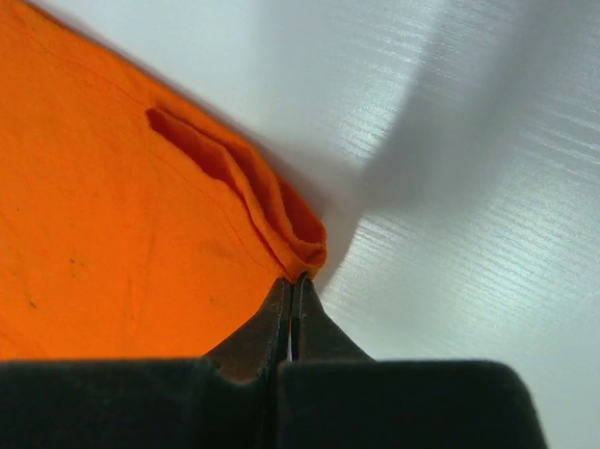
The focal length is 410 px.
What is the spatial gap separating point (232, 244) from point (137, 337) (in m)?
0.106

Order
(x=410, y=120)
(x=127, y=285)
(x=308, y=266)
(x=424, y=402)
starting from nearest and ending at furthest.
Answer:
1. (x=424, y=402)
2. (x=410, y=120)
3. (x=308, y=266)
4. (x=127, y=285)

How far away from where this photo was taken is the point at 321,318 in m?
0.101

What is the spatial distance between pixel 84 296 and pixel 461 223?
21.9 cm

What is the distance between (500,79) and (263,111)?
8.3cm

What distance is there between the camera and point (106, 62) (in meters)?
0.173

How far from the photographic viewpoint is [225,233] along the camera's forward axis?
0.182m

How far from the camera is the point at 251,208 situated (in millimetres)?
164

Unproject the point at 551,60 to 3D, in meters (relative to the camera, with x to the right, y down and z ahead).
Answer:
(0.070, -0.046, 0.112)

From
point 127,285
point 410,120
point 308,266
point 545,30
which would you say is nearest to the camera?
point 545,30

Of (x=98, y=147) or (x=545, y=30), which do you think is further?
(x=98, y=147)

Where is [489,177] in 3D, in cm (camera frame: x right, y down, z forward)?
(6.3, -1.6, 13.4)

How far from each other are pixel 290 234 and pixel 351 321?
60mm

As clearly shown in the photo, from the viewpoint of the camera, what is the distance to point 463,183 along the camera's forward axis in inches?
5.46

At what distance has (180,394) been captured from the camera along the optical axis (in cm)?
3.2

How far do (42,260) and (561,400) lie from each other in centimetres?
28.3

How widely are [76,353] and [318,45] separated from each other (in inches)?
10.31

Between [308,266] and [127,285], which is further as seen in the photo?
[127,285]

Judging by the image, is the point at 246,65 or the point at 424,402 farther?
the point at 246,65

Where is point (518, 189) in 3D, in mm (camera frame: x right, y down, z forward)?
(72, -11, 132)

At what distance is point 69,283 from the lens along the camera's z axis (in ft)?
0.814

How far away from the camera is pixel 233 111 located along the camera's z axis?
16.3 centimetres

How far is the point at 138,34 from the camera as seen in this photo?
0.164m
